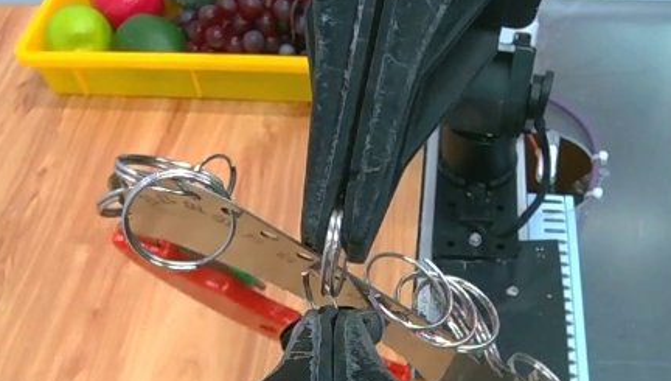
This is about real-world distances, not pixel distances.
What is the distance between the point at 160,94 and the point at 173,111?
2.3 cm

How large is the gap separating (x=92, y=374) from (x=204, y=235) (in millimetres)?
432

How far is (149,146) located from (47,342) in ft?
0.71

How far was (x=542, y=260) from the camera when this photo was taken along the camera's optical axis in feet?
1.78

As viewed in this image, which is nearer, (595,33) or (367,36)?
(367,36)

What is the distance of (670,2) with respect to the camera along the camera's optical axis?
74.1cm

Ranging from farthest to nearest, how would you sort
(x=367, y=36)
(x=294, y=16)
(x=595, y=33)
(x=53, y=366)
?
(x=595, y=33), (x=294, y=16), (x=53, y=366), (x=367, y=36)

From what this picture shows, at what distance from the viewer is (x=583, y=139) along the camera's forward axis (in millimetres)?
624

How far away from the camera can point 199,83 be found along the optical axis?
678 millimetres

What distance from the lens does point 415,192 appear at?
0.60 metres

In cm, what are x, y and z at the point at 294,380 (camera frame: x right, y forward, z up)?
(-0.6, 10.1, -2.9)

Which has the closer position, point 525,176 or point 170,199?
point 170,199

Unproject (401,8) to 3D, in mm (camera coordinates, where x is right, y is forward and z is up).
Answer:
(12, 129, 34)

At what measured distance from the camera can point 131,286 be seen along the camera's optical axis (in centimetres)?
56.5

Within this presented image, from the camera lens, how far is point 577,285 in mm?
527

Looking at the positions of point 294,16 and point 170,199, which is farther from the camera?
point 294,16

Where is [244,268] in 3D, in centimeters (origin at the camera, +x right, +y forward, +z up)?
(-1.9, 14.3, -1.7)

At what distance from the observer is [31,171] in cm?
66.1

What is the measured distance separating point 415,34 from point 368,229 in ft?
0.13

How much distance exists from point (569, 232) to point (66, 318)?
1.396ft

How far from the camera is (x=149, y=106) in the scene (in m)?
0.70

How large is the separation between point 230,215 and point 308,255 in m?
0.02

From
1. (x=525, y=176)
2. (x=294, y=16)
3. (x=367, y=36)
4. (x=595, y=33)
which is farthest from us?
(x=595, y=33)
